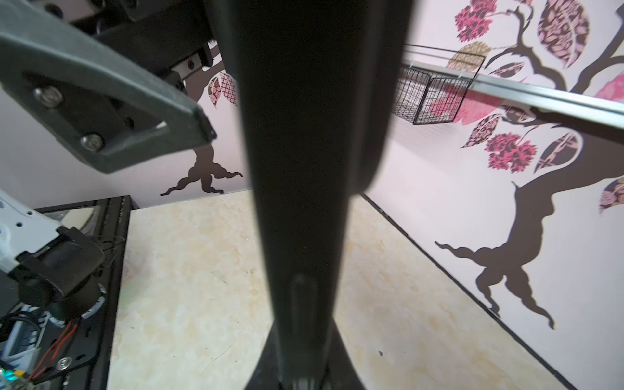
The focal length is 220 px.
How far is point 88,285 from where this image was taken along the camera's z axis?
1.166 feet

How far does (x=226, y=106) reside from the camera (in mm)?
639

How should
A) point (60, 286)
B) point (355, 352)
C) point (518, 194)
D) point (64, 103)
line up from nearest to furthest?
point (64, 103)
point (60, 286)
point (355, 352)
point (518, 194)

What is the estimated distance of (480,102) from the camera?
19.76 inches

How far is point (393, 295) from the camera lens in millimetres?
501

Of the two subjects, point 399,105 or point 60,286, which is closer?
point 60,286

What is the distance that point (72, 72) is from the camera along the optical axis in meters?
0.072

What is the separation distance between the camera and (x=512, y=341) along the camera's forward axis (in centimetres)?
45.8

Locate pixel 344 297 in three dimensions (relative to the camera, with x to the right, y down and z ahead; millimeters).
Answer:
(92, 230, 477)

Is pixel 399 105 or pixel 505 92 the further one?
pixel 399 105

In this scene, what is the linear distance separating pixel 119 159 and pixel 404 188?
0.731 meters

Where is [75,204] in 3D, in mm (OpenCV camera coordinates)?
(-595, 48, 570)

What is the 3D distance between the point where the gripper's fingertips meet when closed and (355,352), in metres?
0.393

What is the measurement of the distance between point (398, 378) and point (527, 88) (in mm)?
540

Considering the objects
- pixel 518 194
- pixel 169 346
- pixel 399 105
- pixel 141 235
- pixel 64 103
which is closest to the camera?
pixel 64 103

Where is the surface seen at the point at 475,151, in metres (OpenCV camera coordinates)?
(0.416, -0.075, 0.525)

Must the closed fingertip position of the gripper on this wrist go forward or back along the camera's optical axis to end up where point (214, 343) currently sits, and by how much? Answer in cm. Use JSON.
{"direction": "forward", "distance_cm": 28.1}

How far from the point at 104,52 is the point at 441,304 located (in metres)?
0.648

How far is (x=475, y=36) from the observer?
1.594ft

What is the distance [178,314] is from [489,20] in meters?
0.834

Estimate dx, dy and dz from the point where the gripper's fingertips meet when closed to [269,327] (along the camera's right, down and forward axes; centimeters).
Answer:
(-6.1, 19.8, 31.4)

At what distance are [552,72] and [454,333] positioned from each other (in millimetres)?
501

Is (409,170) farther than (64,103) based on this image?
Yes

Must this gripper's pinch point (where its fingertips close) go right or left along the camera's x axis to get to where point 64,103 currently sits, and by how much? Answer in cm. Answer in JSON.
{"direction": "left", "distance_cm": 9.6}

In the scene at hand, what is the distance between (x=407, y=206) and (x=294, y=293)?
741 mm

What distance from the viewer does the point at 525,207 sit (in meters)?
0.463

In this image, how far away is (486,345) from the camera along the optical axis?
44.1 centimetres
